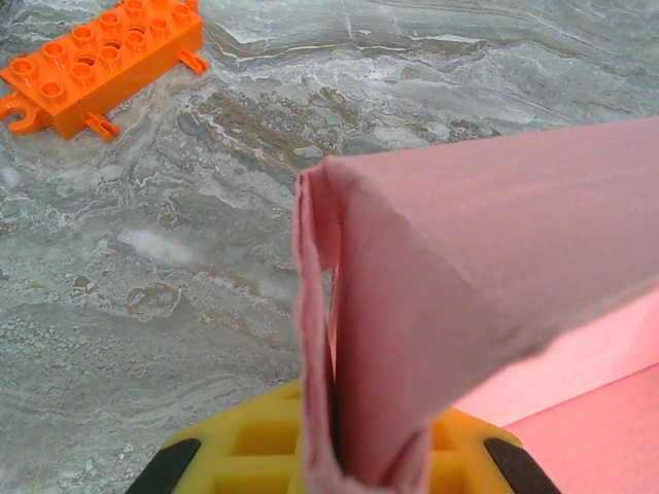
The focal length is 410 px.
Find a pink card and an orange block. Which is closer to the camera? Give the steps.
Pink card: pixel (472, 251), depth: about 5.9 cm
Orange block: pixel (65, 84), depth: about 18.3 cm
Depths: 5.9 < 18.3
Answer: pink card
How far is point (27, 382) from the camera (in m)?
0.155
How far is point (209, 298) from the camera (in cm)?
18.6
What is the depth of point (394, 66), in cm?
27.8
